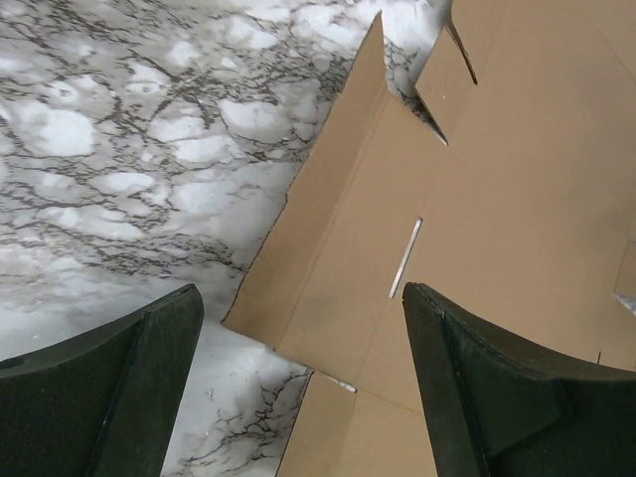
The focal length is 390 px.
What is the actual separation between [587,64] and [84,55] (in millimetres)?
441

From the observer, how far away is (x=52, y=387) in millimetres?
66

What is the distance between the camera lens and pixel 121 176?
0.181 metres

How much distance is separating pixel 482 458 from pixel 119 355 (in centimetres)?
8.2

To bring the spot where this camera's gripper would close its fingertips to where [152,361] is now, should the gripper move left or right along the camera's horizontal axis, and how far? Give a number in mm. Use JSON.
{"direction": "left", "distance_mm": 38}

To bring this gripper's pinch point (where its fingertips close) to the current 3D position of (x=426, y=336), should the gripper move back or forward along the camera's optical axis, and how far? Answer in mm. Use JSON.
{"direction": "back", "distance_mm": 28}

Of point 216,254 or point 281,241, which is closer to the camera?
point 281,241

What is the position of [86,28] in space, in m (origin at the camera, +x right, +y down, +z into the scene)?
(-0.108, -0.099, 0.176)

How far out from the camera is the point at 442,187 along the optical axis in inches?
11.04

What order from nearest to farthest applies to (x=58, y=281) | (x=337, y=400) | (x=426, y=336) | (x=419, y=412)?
(x=426, y=336), (x=58, y=281), (x=337, y=400), (x=419, y=412)

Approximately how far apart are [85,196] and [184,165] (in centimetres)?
4.6

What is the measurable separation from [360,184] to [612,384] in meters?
0.208

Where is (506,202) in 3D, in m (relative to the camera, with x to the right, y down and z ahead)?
(0.150, -0.034, 0.314)

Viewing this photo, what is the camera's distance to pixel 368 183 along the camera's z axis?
0.248 meters

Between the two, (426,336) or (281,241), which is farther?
(281,241)

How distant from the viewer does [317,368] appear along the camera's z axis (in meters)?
0.225

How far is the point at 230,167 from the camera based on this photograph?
206 millimetres

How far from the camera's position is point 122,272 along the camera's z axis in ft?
0.588

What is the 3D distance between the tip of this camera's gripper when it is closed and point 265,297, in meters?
0.034

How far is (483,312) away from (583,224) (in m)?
0.165

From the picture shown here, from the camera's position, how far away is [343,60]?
0.800 ft

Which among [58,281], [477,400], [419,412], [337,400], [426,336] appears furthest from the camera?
[419,412]

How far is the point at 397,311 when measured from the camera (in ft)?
0.838

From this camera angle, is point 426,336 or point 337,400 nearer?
point 426,336

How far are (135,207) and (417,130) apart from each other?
0.620 feet

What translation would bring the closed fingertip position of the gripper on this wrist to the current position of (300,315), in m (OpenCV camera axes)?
(-0.005, 0.022, 0.071)

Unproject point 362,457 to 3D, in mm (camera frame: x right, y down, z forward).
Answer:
(25, 131, 237)
